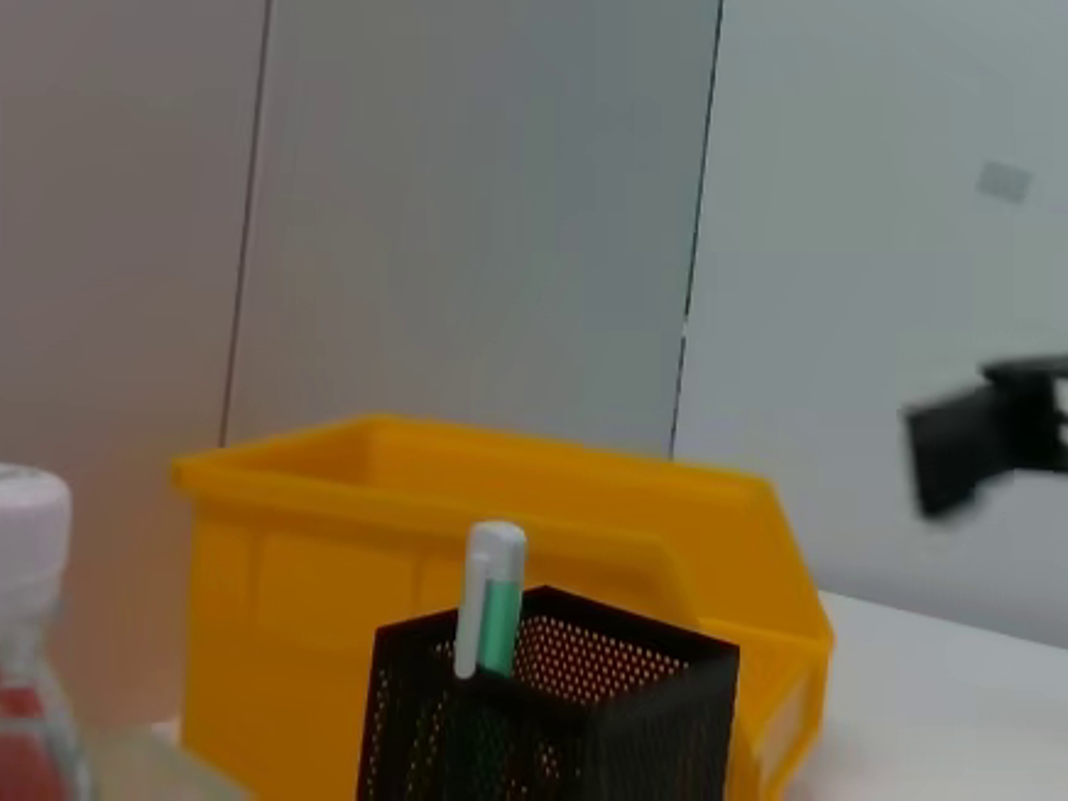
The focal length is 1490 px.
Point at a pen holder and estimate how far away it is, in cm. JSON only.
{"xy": [611, 704], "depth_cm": 36.4}
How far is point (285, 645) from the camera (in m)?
0.52
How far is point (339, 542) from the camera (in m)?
0.51
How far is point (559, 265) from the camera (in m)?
0.84
